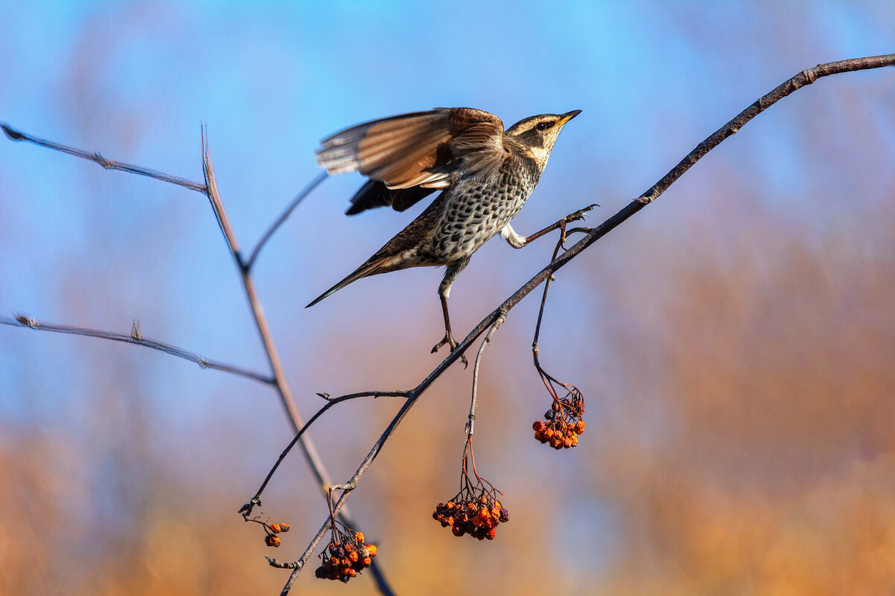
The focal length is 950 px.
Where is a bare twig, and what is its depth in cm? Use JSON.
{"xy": [301, 431], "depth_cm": 58.7}
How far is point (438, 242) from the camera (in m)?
0.856
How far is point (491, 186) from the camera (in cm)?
85.5
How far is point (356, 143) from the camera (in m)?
0.702
